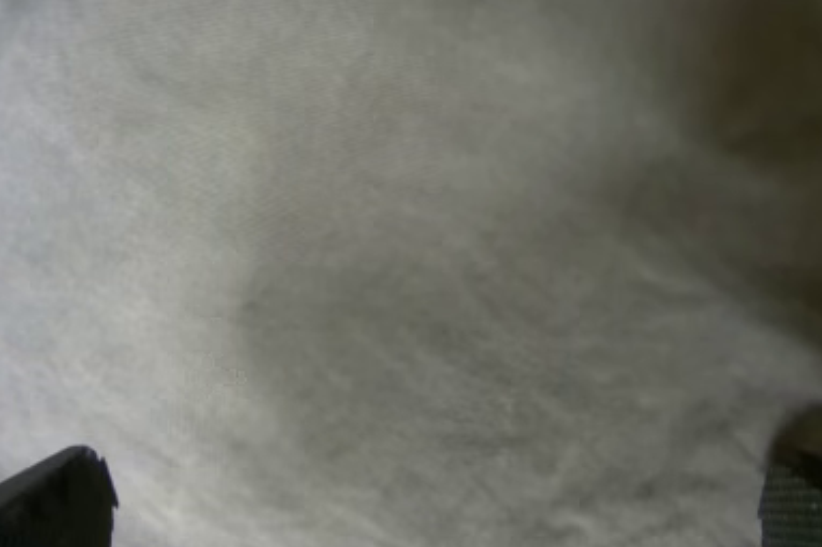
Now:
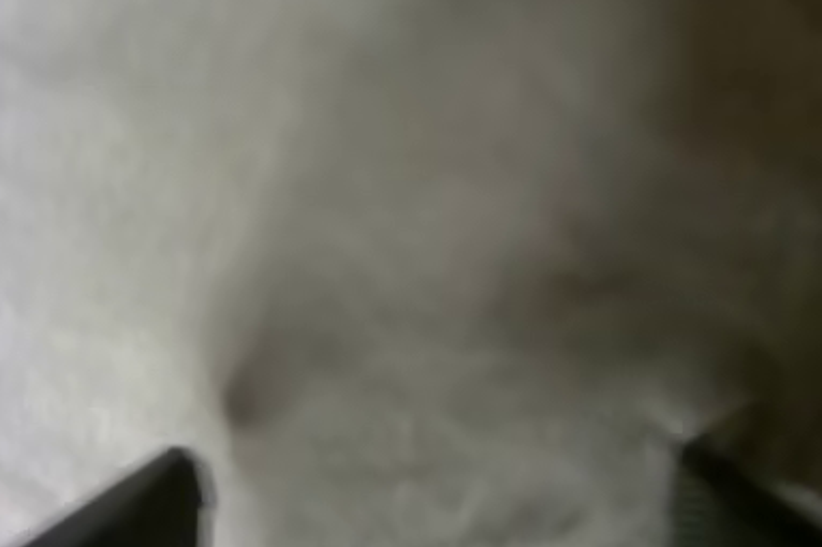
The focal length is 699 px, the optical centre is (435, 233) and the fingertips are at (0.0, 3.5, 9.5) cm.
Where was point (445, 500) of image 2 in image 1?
[540, 466]
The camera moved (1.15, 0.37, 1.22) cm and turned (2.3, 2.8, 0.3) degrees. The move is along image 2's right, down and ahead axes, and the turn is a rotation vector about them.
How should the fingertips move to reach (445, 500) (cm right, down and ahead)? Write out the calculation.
Match in image 1: (540, 466)
Lens distortion: small
Without the rotation = (540, 466) rotated by (-2.3, -2.8, -0.3) degrees = (508, 496)
Parallax in x = 508 − 445 = 63 px
Pixels from centre = 508 − 435 = 73 px
Depth = (focal length × move right − pixels from centre × move ahead) ÷ parallax = (699 × 1.15 − 73 × 1.22) ÷ 63 = (803.85 − 89.06) ÷ 63 = 714.79 ÷ 63 = 11.3 cm
Right of the camera = (x − centre x) × depth ÷ focal length = (445 − 435) × 11.3 ÷ 699 = 0.2 cm
Down from the camera = (y − centre y) × depth ÷ focal length = (500 − 233) × 11.3 ÷ 699 = 4.3 cm
From the fingertips = (right, down, depth) − fingertips = (0.2, 4.3, 11.3) − (0.0, 3.5, 9.5) = (0.2, 0.8, 1.8) cm
Between the fingers? maybe
